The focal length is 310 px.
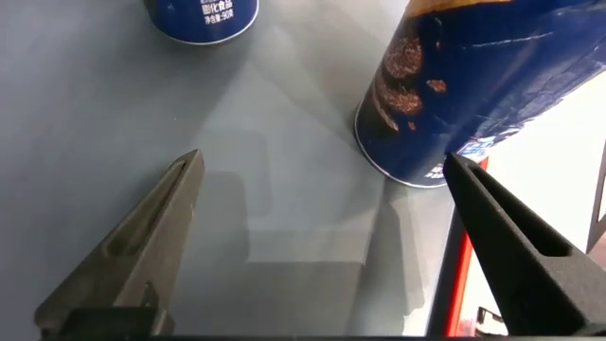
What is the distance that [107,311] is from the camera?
6.4 cm

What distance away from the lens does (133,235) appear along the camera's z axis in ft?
0.284

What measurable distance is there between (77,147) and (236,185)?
0.272 feet

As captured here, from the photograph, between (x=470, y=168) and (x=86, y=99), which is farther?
(x=86, y=99)

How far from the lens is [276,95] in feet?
0.565

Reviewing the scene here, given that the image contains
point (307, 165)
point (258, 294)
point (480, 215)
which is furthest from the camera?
point (307, 165)

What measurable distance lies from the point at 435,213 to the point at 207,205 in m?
0.110

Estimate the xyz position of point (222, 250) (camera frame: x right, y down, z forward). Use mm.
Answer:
(-35, 32, 138)

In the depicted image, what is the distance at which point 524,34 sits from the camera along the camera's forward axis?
0.075 m

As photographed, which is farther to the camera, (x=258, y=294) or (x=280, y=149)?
(x=280, y=149)

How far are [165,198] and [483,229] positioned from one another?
0.104m

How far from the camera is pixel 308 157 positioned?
0.158 m

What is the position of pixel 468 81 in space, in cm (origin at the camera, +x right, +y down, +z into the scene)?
(4.9, -2.9, 9.2)

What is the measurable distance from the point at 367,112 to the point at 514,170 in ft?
0.295

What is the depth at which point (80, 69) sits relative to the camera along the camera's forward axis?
6.75 inches

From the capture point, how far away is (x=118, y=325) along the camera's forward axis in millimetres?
61

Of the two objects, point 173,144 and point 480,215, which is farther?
point 173,144

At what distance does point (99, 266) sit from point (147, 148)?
9.4cm

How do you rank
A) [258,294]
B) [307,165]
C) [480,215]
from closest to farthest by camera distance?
[480,215]
[258,294]
[307,165]

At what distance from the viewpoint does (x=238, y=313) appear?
0.128 meters

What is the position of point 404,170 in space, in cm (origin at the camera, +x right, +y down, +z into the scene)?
(4.8, -0.4, 14.5)

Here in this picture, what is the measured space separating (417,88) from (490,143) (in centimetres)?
3.8

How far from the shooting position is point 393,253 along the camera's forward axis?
0.142 meters
